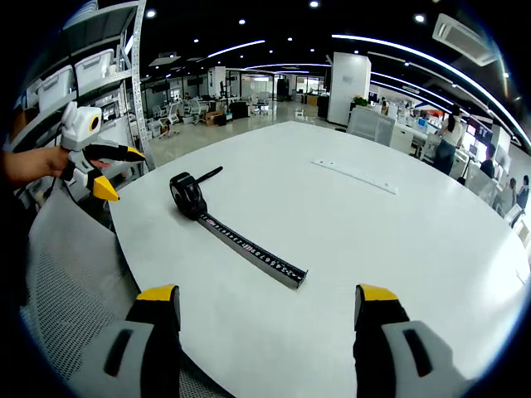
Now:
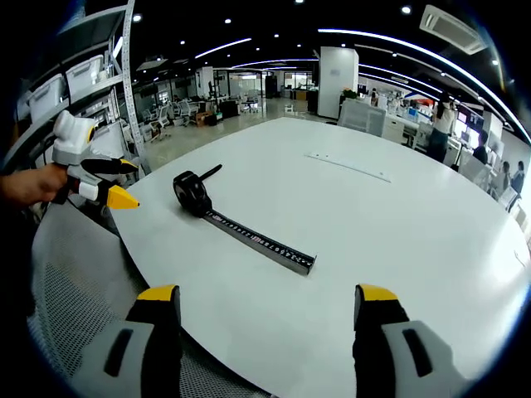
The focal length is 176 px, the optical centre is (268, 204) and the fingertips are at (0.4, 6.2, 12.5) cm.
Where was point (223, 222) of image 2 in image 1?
[216, 227]
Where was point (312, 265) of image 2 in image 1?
[302, 279]
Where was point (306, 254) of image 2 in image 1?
[297, 268]
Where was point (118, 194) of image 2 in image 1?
[102, 185]
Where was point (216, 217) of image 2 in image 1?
[210, 221]
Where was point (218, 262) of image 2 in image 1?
[207, 268]
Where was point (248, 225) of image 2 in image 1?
[240, 232]
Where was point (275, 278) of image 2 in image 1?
[265, 289]
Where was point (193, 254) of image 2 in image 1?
[184, 257]
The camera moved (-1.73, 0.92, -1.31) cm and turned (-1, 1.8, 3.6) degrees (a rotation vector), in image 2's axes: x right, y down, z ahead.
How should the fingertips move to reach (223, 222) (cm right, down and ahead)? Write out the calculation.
In image 1: (216, 227)
Lens distortion: too large to triangulate
Depth ≈ 32.7 cm
Right of the camera = (x − centre x) × depth ÷ focal length = (223 − 268) × 32.7 ÷ 176 = -8.4 cm
Down from the camera = (y − centre y) × depth ÷ focal length = (222 − 204) × 32.7 ÷ 176 = 3.3 cm
From the fingertips = (right, down, depth) − fingertips = (-8.4, 3.3, 32.7) − (0.4, 6.2, 12.5) = (-8.8, -2.9, 20.2) cm
Between the fingers? no
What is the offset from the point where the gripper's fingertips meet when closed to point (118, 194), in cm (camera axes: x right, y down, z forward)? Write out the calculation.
In image 1: (102, 185)
Lens distortion: too large to triangulate
Depth ≈ 17.2 cm
Right of the camera ≈ -20.2 cm
Down from the camera ≈ -1.4 cm
From the fingertips = (right, down, depth) − fingertips = (-20.2, -1.4, 17.2) − (0.4, 6.2, 12.5) = (-20.6, -7.6, 4.7) cm
Between the fingers? no
